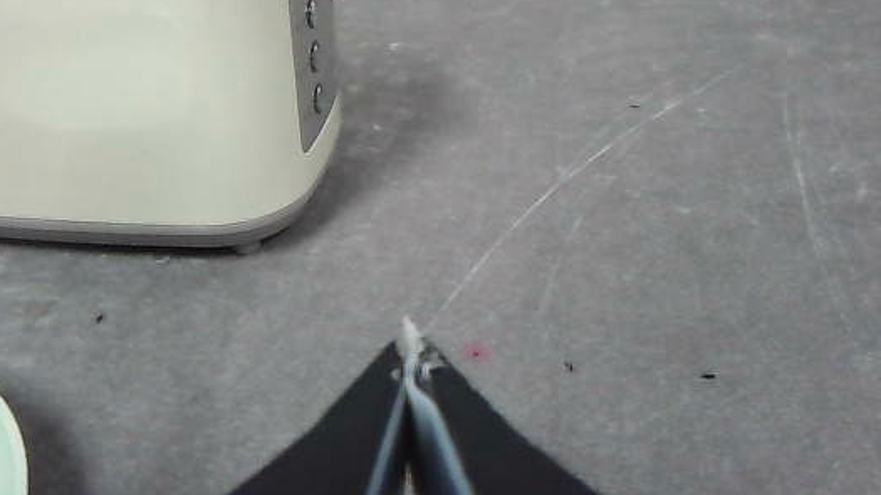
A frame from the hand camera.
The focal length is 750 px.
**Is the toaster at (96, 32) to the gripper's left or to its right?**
left

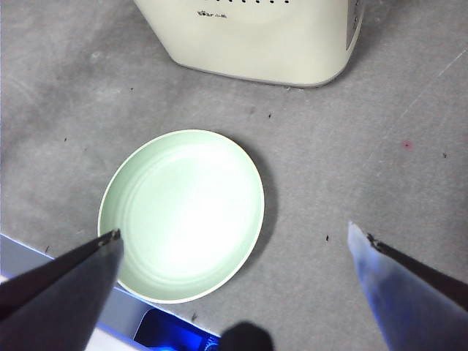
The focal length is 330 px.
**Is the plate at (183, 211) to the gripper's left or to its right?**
left

